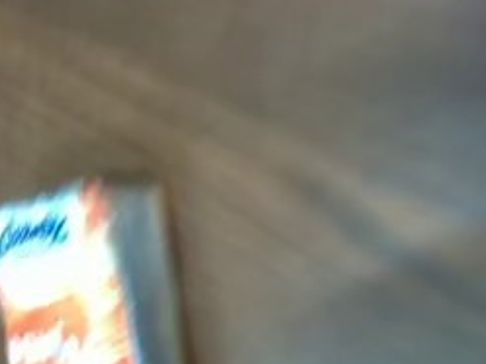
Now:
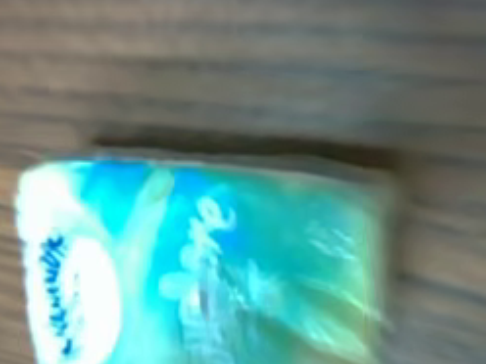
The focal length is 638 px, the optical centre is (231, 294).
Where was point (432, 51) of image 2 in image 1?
out of view
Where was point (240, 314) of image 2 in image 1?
out of view
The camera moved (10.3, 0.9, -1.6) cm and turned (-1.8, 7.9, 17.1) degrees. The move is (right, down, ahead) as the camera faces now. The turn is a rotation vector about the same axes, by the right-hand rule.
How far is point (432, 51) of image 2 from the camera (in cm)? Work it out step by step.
Same point in image 1: out of view, so can't triangulate
Depth by eye ≈ 12.2 cm
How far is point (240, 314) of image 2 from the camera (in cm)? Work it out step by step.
Same point in image 1: out of view, so can't triangulate
Depth by eye ≈ 12.0 cm
